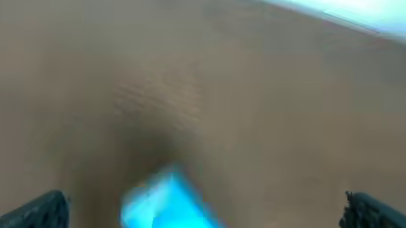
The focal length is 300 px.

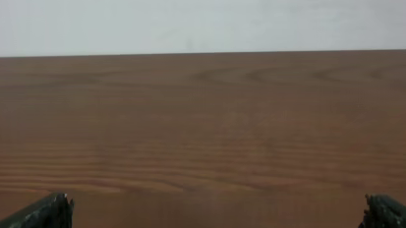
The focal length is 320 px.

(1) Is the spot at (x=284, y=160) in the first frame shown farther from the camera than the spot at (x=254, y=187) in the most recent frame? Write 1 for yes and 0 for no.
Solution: 1
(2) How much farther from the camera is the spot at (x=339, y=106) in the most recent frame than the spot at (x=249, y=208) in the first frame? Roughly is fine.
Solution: 4 inches.
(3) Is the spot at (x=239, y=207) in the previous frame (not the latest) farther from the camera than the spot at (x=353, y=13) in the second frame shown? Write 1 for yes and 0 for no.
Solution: 0
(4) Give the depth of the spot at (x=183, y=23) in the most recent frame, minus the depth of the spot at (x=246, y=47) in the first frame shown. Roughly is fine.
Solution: 4 inches.
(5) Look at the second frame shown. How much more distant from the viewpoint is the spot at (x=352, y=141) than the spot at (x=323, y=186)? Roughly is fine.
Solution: About 2 inches.
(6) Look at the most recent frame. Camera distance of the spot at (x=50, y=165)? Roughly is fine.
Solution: About 14 inches.
